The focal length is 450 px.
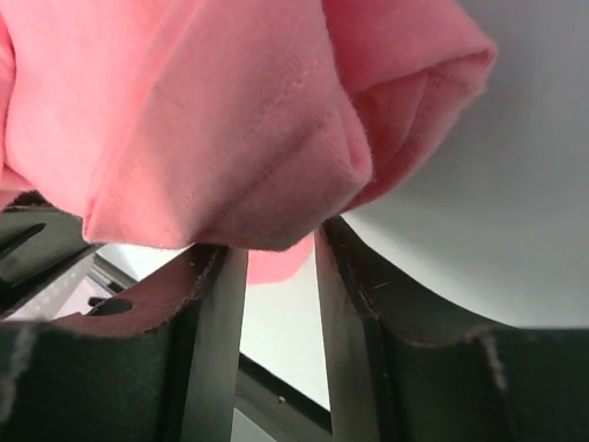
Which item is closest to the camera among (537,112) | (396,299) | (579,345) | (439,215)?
(579,345)

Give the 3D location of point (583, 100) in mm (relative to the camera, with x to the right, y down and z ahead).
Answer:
(59, -25, 97)

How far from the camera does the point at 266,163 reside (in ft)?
0.322

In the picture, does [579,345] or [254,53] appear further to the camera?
[254,53]

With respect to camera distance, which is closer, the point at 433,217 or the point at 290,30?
the point at 290,30

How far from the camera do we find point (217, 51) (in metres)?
0.096

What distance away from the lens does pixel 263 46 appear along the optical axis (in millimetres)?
94

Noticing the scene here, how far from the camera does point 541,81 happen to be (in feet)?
0.327

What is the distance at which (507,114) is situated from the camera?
10.8cm

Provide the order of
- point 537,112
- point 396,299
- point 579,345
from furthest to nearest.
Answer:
point 537,112
point 396,299
point 579,345

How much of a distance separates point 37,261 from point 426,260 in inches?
6.76

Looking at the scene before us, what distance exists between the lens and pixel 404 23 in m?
0.096

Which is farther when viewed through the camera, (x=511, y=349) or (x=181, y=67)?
(x=181, y=67)

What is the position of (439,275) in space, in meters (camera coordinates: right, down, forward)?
(0.046, 0.017, 0.150)

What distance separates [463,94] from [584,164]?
3.1 cm

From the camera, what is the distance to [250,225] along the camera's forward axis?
10.7 centimetres

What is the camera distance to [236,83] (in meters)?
0.096

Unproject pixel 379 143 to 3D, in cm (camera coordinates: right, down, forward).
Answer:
(2.1, -1.9, 11.7)

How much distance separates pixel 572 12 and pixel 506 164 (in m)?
0.037

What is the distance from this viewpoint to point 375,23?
0.322 ft

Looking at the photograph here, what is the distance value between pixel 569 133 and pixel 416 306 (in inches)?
2.26

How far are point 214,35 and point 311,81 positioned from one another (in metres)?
0.022
